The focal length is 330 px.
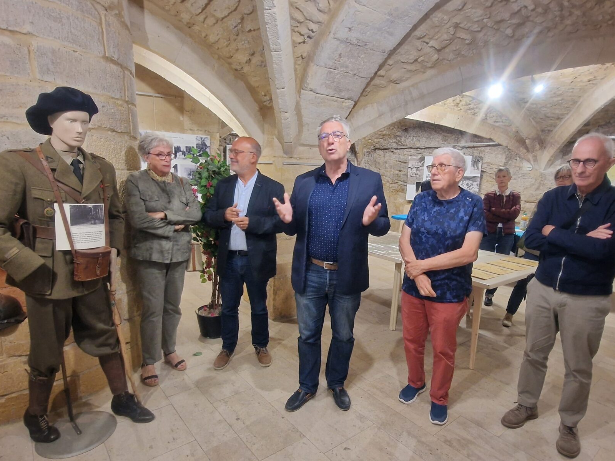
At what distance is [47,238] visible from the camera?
5.09 ft

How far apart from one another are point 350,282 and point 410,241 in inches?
19.1

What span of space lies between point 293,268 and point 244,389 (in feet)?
3.26

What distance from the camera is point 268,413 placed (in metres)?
2.11

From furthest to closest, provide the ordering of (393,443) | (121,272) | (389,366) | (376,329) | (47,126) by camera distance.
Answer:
(376,329) > (389,366) > (121,272) > (393,443) > (47,126)

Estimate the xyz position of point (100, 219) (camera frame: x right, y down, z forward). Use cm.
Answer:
(-107, -6, 171)

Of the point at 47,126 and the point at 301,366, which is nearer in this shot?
the point at 47,126

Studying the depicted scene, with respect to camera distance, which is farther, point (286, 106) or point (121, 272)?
point (286, 106)

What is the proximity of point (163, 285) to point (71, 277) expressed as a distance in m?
0.75

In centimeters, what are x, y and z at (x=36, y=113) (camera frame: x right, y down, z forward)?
(-124, -54, 151)

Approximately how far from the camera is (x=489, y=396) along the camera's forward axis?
2.37m

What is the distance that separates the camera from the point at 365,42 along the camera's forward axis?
2777mm

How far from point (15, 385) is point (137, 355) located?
0.73m

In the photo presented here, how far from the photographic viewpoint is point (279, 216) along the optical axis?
2097mm

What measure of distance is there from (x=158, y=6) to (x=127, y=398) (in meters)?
2.92

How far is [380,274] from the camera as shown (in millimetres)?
5458

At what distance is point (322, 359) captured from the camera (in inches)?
109

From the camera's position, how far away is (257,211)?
2426 mm

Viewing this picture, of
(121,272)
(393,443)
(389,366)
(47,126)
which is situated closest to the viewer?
(47,126)

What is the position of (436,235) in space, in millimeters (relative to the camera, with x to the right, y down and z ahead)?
(750, 30, 1939)

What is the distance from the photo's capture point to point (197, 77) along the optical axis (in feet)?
10.3

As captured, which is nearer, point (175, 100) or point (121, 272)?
point (121, 272)

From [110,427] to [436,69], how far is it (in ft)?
13.3
